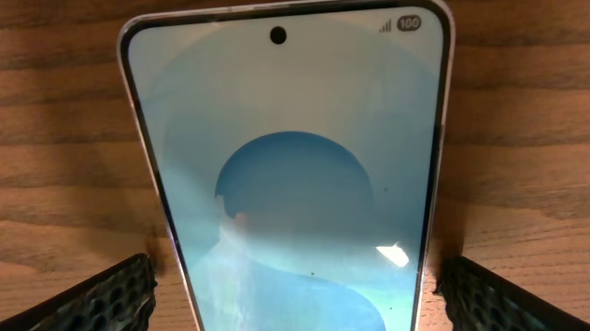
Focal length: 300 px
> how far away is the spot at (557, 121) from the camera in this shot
Approx. 7.4 centimetres
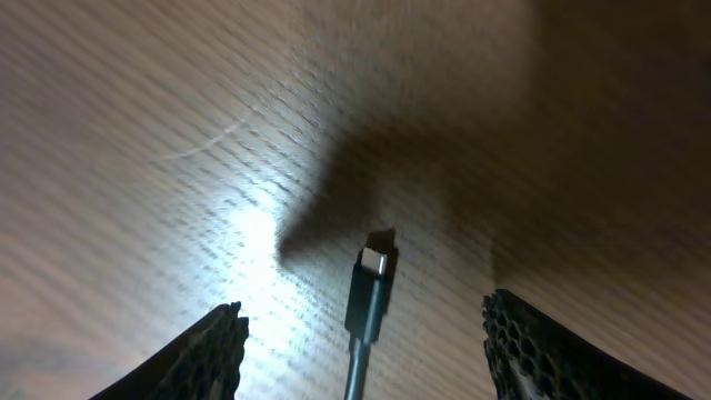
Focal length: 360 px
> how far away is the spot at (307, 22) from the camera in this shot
Approx. 9.5 centimetres
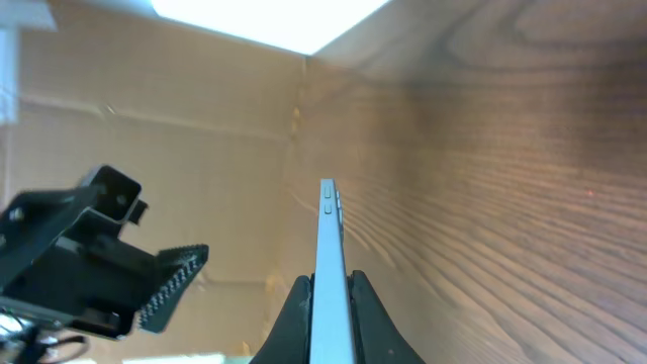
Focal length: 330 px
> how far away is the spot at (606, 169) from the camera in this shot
Approx. 19.7 centimetres
